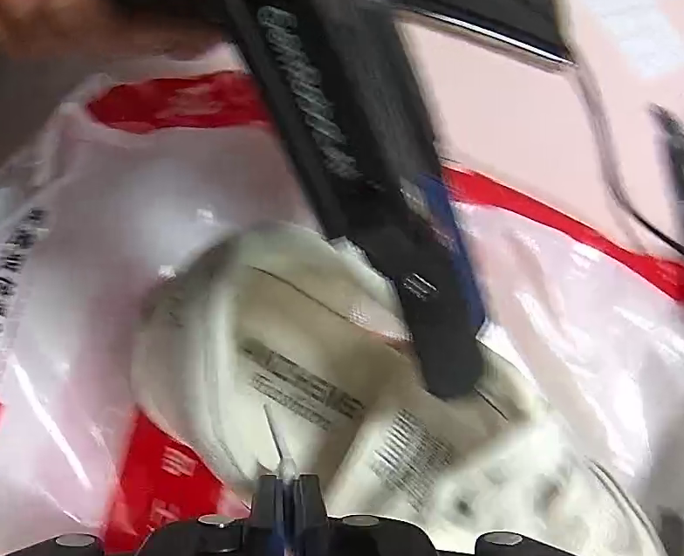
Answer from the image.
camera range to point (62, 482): 8.0 inches
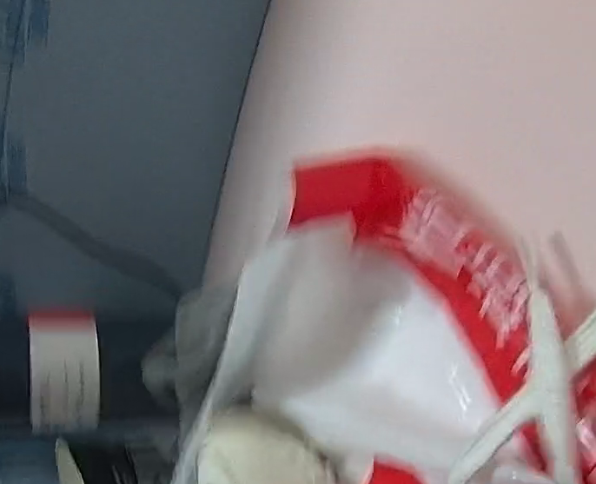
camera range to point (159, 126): 15.0 inches
